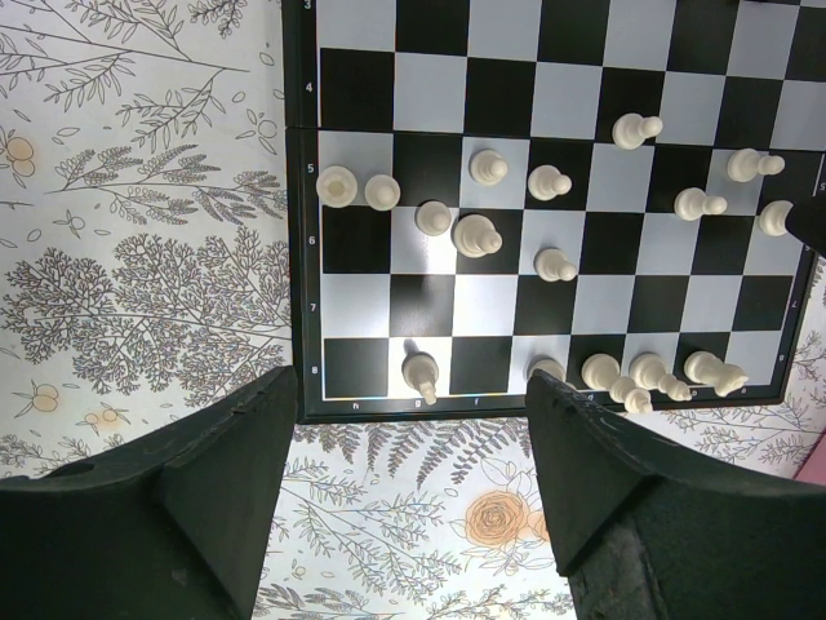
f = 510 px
**If a sheet were pulled sideways across the picture so it covered the cream-white rook near (478,239) before the white pawn near (633,129), which side would it come from, right or left?**
Left

**If the image were flipped left-to-right, on which side of the white pawn near (633,129) would the cream-white rook near (478,239) be, right or left?**
Right

